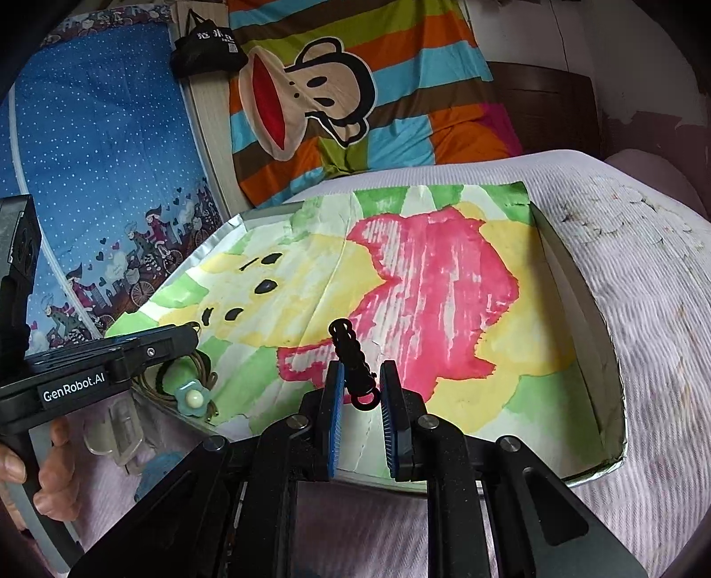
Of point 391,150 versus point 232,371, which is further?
point 391,150

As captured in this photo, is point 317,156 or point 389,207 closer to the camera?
point 389,207

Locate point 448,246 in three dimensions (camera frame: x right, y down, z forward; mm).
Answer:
(77, -46, 222)

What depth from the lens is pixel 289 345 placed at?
18.3cm

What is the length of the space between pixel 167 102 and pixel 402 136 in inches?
38.81

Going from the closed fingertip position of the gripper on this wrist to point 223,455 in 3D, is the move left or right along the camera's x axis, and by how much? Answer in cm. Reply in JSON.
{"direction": "left", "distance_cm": 3.8}

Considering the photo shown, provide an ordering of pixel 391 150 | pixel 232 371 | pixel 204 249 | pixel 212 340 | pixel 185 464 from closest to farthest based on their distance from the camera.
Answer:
pixel 185 464 → pixel 232 371 → pixel 212 340 → pixel 204 249 → pixel 391 150

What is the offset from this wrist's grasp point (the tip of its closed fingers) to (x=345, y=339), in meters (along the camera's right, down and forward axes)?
(-0.007, -0.017, 0.009)

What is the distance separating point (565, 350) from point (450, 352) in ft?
0.248

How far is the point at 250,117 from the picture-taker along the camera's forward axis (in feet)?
3.398

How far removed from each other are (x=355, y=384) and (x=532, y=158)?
0.384m

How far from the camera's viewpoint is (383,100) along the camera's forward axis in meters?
1.008

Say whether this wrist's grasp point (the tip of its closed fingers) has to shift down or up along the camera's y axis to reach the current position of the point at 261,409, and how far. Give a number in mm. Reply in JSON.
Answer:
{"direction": "down", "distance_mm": 29}

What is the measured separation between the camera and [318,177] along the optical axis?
1.075 meters

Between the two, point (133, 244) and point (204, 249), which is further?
point (133, 244)

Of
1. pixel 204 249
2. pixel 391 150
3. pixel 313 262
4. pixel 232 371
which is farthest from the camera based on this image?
pixel 391 150

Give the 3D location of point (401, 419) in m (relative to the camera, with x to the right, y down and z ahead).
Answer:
(0.014, 0.038, 0.081)

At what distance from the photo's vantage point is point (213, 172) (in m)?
1.043

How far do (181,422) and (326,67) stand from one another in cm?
149.9

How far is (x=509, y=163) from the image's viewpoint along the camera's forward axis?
298mm

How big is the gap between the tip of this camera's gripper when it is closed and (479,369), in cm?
6.9

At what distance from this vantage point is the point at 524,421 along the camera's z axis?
0.110 meters

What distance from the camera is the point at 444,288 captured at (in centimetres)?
19.5

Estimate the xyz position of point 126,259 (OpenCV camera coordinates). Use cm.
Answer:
(-73.3, -12.8, 63.1)

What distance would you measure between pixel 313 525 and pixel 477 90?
142.4 centimetres

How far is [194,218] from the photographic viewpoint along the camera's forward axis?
0.904m
